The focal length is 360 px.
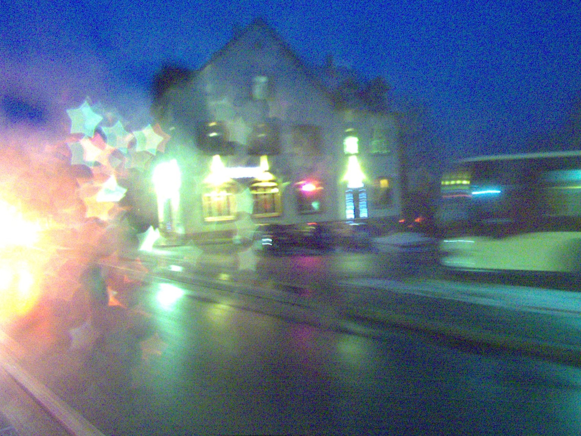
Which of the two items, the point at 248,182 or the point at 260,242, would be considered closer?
the point at 260,242

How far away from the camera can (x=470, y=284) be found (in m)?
7.48

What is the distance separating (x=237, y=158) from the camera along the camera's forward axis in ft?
80.4

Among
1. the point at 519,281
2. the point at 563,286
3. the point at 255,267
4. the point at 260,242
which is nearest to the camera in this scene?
the point at 563,286

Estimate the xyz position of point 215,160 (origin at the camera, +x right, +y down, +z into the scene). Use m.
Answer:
(-5.00, -3.73, 23.77)

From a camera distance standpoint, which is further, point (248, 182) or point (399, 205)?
point (399, 205)

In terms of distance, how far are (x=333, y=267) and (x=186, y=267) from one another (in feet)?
14.1

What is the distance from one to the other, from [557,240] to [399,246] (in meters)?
13.2

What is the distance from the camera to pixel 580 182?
851 centimetres

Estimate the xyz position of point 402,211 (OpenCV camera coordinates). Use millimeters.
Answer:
(9508, -537, 31664)

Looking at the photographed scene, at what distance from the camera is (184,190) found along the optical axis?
2286 cm

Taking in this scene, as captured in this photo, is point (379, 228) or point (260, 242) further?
point (379, 228)

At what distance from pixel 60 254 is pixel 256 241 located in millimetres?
9205

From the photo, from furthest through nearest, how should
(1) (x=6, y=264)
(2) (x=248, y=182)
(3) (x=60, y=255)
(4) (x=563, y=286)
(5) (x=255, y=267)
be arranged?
(2) (x=248, y=182) > (3) (x=60, y=255) > (1) (x=6, y=264) > (5) (x=255, y=267) > (4) (x=563, y=286)

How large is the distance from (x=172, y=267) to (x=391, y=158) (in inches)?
989

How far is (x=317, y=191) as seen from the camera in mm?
27597

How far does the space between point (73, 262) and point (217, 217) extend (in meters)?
12.6

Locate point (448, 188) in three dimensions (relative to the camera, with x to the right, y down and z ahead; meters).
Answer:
(4.06, -0.73, 9.71)

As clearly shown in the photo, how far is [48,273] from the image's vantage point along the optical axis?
9408mm

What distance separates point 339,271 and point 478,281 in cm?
333

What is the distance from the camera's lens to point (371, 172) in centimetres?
3027

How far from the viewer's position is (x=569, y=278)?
27.8ft

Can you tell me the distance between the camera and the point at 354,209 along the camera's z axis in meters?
29.6
